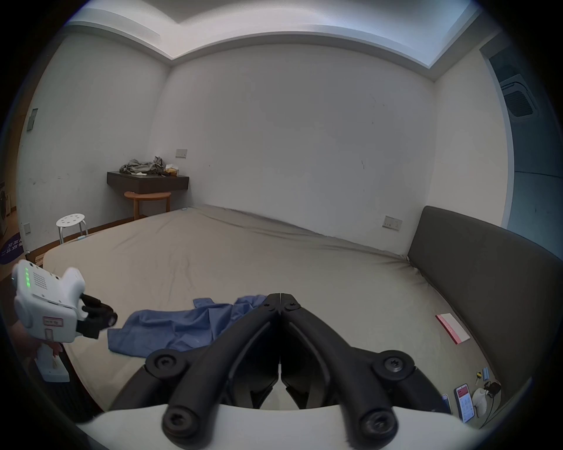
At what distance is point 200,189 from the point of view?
5.051 feet

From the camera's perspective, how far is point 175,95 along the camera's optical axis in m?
1.352

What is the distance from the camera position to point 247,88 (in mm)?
1205

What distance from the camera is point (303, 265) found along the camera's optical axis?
802 mm

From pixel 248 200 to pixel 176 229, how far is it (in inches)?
28.29

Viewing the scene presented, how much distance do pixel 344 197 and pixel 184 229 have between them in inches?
46.21

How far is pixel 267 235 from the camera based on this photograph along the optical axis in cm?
109.3

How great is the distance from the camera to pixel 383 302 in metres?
0.585

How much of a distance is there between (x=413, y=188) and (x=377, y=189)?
35.3 centimetres

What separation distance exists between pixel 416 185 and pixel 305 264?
119.8cm

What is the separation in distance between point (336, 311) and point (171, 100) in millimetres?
2587

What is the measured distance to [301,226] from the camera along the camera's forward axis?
139.7 centimetres

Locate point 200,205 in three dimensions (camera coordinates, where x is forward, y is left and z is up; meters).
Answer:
(1.509, 0.804, 0.198)

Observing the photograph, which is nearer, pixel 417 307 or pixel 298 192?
pixel 417 307

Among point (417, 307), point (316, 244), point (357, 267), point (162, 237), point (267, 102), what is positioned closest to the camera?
point (417, 307)

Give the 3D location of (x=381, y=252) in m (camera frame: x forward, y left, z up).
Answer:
(1.194, -0.812, -0.221)

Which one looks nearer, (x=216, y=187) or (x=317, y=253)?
(x=317, y=253)

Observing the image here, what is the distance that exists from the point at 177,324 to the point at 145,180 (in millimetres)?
1259

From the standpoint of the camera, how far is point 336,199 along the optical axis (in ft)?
4.213

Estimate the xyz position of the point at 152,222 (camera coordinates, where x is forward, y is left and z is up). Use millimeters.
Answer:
(852, 826, 18)

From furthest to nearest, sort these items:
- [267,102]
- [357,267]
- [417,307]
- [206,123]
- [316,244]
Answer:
[206,123] → [267,102] → [316,244] → [357,267] → [417,307]

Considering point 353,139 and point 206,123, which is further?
point 206,123

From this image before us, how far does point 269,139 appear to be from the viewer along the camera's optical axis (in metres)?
1.288
